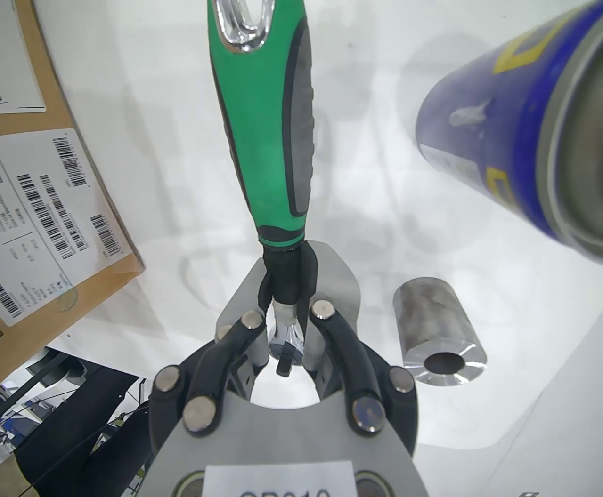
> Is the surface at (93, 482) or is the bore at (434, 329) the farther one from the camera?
the surface at (93, 482)
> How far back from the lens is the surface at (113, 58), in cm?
approx. 12.4 cm
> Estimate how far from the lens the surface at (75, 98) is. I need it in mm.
approx. 144 mm
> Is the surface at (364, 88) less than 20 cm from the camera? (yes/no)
yes
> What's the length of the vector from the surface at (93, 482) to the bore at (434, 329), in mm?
approx. 993 mm
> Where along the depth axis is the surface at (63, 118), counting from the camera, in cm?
approx. 14.8 cm
